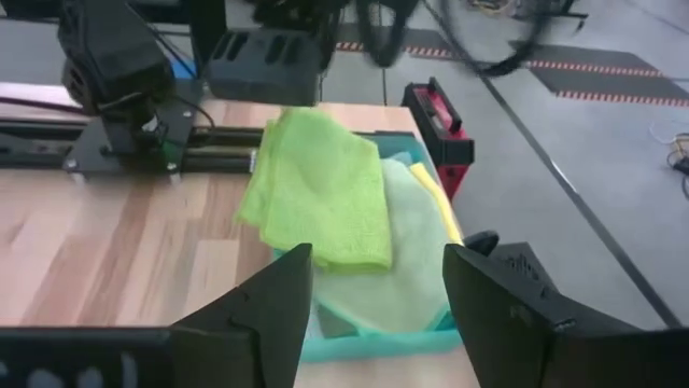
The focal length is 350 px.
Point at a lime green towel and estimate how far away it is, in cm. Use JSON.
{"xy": [314, 197], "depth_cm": 34.9}
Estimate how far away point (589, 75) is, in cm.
301.3
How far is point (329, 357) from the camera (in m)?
0.31
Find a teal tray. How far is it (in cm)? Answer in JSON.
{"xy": [367, 345], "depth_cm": 29.0}
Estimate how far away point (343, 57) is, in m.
2.52
